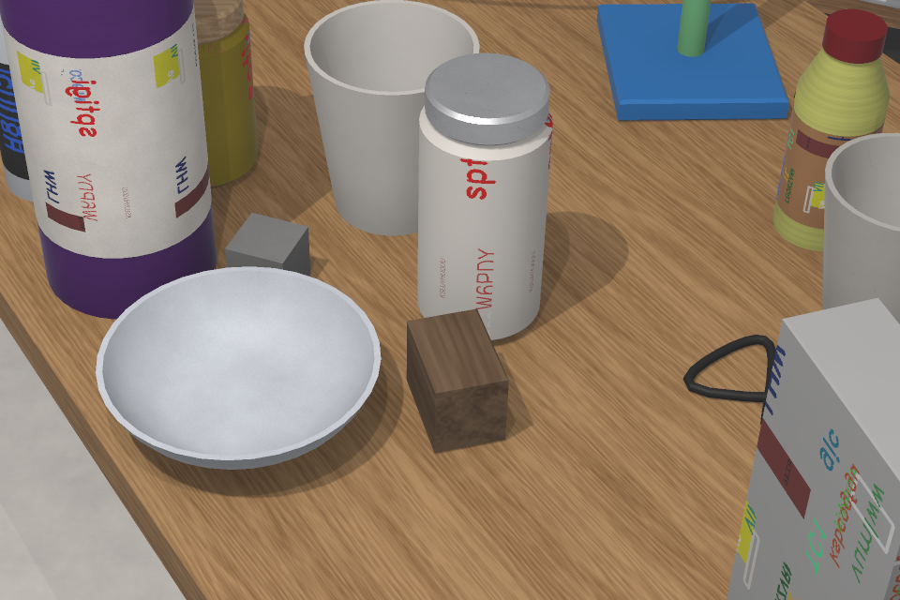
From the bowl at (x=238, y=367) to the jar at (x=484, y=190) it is 0.152 m.
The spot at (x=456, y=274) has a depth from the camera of 0.815 m.
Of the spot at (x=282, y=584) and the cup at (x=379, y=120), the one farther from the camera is the cup at (x=379, y=120).
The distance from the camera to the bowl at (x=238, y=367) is 0.825 m.
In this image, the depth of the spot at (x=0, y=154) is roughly 0.959 m.
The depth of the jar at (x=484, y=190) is 0.779 m.
